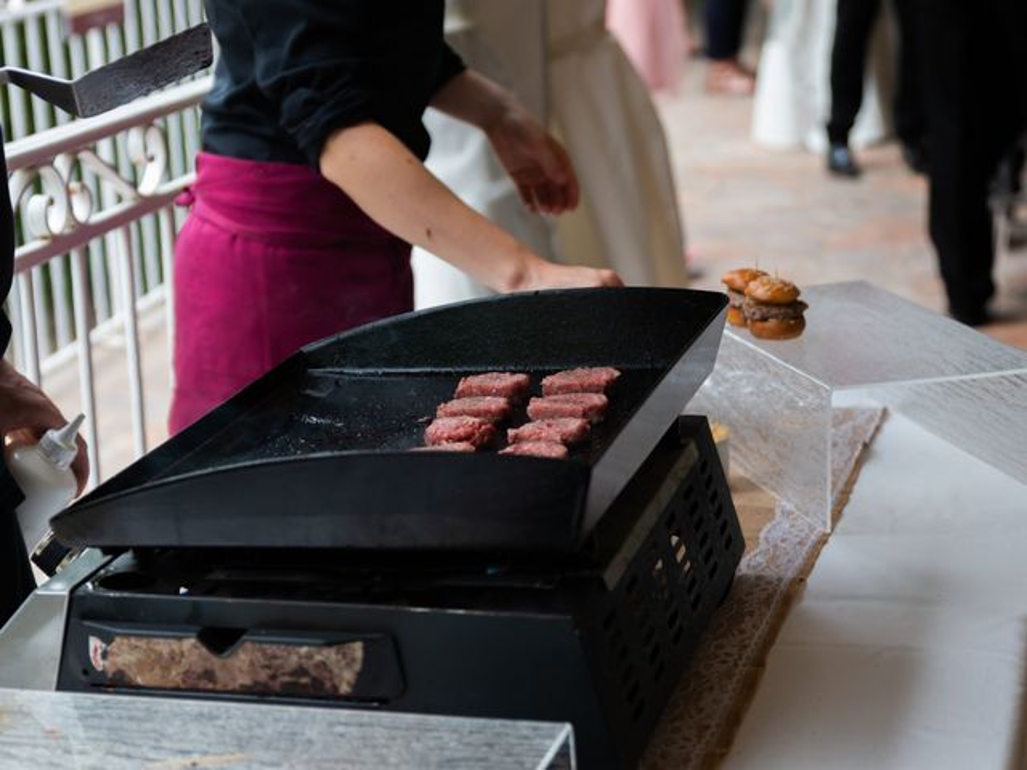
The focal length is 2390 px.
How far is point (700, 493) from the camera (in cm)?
206.0
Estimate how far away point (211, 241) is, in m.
2.704
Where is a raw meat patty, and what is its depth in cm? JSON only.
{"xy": [551, 430], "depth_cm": 195.6}
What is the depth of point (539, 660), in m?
1.762
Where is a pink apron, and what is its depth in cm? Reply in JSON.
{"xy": [271, 275], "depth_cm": 267.2}
